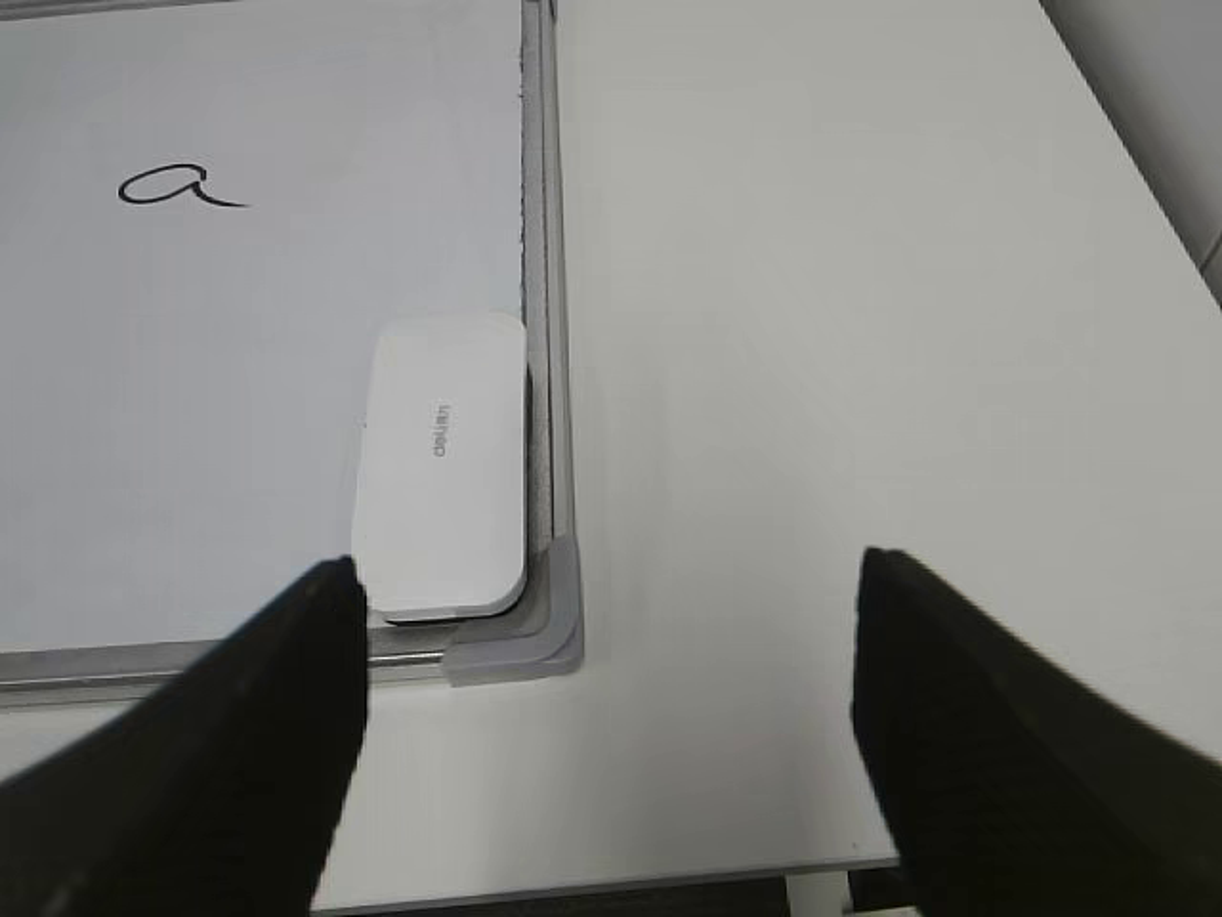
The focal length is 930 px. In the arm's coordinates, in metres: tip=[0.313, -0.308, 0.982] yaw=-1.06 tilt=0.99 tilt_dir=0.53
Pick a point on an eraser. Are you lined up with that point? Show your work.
Eraser: pixel (445, 465)
Where the gripper would land, going straight down: (615, 857)
Gap right in the picture ≈ -0.059 m
Gap up in the picture ≈ 0.126 m
Picture right, in the arm's axes = (cos(yaw), sin(yaw)) = (cos(-1.06), sin(-1.06)) = (0.489, -0.872)
Picture up, in the arm's axes = (-sin(yaw), cos(yaw)) = (0.872, 0.489)
Move = gap right × picture right + gap up × picture up = -0.059 × (0.489, -0.872) + 0.126 × (0.872, 0.489) = (0.081, 0.113) m
Goal = tip + move = (0.313, -0.308) + (0.081, 0.113) = (0.394, -0.195) m
Length of the move = √(0.081² + 0.113²) = 0.139 m
Lined up (within 0.02 m)? 0.139 ≥ 0.02, so no
